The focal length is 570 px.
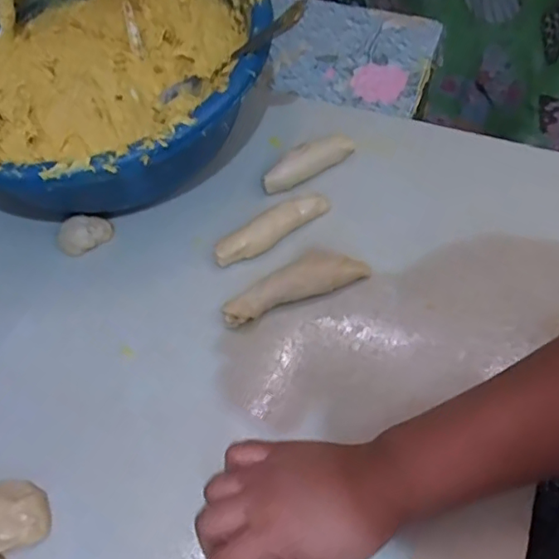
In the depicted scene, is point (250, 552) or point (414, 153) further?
point (414, 153)

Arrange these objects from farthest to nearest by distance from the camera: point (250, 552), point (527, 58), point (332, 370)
point (527, 58)
point (332, 370)
point (250, 552)

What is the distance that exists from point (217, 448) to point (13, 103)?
344 millimetres

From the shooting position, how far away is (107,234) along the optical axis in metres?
0.503

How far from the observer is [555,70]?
1.008 m

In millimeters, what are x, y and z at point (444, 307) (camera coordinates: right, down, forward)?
(133, 22, 460)

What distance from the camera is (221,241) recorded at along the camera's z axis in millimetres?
476

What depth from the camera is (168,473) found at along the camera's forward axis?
407 mm

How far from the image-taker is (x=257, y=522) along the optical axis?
12.80 inches

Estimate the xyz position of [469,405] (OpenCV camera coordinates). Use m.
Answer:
(0.116, 0.077, 0.350)

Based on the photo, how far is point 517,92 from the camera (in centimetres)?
109.3

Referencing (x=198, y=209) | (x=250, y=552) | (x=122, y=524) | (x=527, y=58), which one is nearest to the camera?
(x=250, y=552)

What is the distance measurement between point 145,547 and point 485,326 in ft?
0.977

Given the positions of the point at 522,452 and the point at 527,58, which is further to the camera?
the point at 527,58

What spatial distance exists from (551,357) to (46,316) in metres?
0.374

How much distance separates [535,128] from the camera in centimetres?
108.0

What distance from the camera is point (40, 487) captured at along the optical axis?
40.0 centimetres

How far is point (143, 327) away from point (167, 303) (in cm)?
2.7

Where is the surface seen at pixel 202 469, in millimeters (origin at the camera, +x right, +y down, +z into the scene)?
(-55, 135, 407)

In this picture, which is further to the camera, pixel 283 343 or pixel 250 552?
pixel 283 343

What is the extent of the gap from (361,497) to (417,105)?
0.411m

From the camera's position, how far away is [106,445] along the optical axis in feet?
1.368

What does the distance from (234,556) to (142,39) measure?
0.477m
